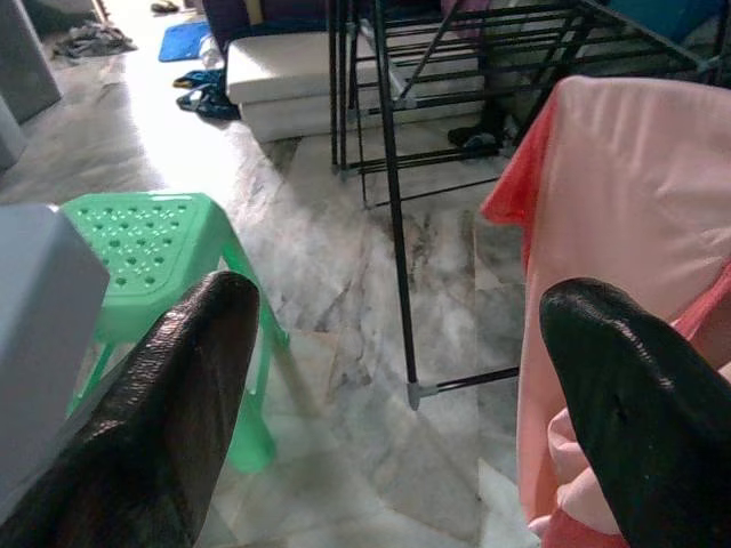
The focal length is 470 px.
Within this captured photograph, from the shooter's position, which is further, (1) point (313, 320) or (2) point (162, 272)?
(1) point (313, 320)

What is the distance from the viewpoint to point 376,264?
109.4cm

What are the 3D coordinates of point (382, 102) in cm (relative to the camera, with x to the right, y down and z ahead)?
(1.5, -24.1, 64.7)

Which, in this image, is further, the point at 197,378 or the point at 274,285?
the point at 274,285

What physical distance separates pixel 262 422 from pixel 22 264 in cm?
65.4

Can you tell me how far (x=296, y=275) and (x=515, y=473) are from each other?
61.1cm

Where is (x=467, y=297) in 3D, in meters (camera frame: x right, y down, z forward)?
(0.215, 0.053, 1.030)

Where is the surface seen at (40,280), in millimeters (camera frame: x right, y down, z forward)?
(-123, 2, 170)

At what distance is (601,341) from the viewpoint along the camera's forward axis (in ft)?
0.26

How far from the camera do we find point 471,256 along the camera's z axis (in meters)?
1.11

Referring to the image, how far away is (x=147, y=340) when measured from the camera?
7.0cm

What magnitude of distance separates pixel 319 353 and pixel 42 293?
781 mm

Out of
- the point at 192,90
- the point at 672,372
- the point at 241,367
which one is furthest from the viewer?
the point at 192,90

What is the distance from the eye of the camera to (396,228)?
2.342 ft

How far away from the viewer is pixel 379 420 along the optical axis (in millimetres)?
840

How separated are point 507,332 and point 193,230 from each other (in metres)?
0.65

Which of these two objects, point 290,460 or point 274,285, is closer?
point 290,460

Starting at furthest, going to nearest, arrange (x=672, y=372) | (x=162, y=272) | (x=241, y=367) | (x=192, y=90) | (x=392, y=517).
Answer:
(x=192, y=90) > (x=392, y=517) > (x=162, y=272) > (x=241, y=367) > (x=672, y=372)

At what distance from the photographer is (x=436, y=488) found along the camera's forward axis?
76.1cm

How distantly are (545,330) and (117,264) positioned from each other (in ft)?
1.96

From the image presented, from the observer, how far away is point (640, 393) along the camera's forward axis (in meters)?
0.07

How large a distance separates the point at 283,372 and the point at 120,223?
42.0cm

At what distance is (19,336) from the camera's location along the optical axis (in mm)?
155
